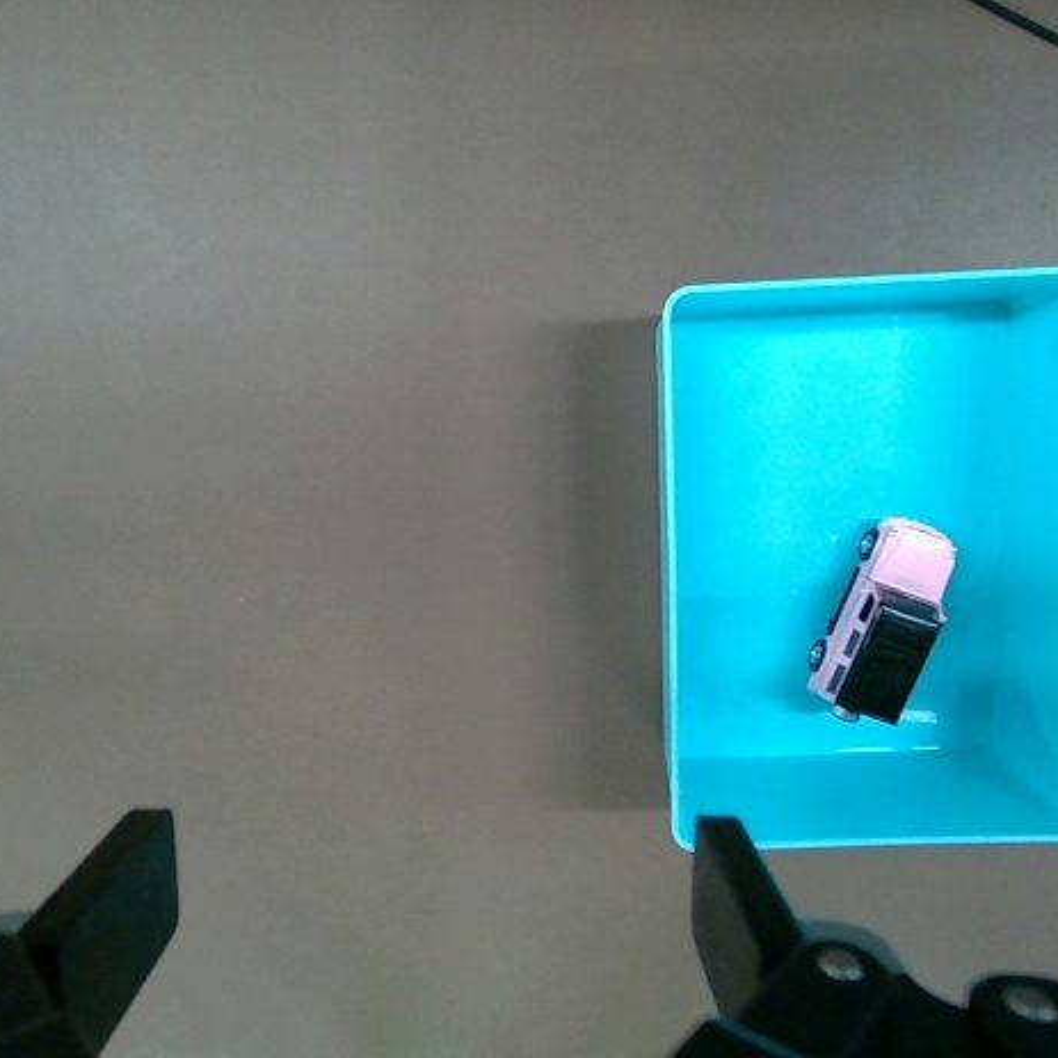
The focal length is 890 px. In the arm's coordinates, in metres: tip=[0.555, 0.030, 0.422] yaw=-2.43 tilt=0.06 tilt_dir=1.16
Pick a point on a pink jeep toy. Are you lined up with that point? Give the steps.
Pink jeep toy: at (890, 618)
Spot straight below the gripper: (513, 513)
Offset right in the picture ≈ 0.228 m
Offset up in the picture ≈ -0.060 m
Picture right, in the arm's axes = (cos(yaw), sin(yaw)) = (cos(-2.43), sin(-2.43)) = (-0.757, -0.653)
Picture up, in the arm's axes = (-sin(yaw), cos(yaw)) = (0.653, -0.757)
Move = offset right · picture right + offset up · picture up = 0.228 · (-0.757, -0.653) + (-0.060) · (0.653, -0.757) = (-0.212, -0.103) m
New position = tip + move = (0.555, 0.030) + (-0.212, -0.103) = (0.343, -0.073) m
Length of the move = √((-0.212)² + (-0.103)²) = 0.236 m
Lined up (within 0.02 m)? 0.236 ≥ 0.02, so no
